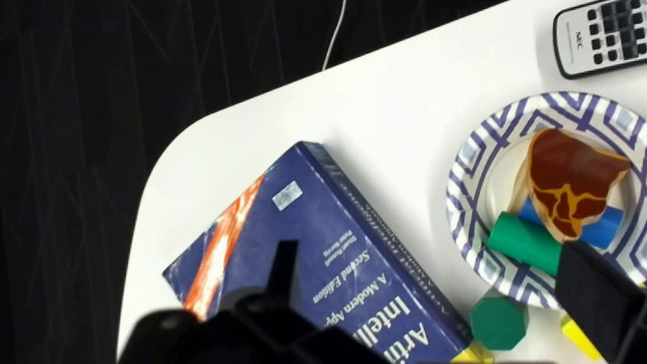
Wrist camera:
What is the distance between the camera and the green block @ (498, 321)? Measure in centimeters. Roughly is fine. 34 cm.
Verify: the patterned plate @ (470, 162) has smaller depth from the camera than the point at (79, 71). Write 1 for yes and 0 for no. 1
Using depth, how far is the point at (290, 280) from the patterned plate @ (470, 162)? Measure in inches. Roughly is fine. 11 in.
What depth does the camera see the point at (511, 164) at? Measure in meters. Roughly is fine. 0.37 m.
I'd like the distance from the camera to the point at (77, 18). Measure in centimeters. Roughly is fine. 185 cm.
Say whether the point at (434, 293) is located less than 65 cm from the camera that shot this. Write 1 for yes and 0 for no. 1
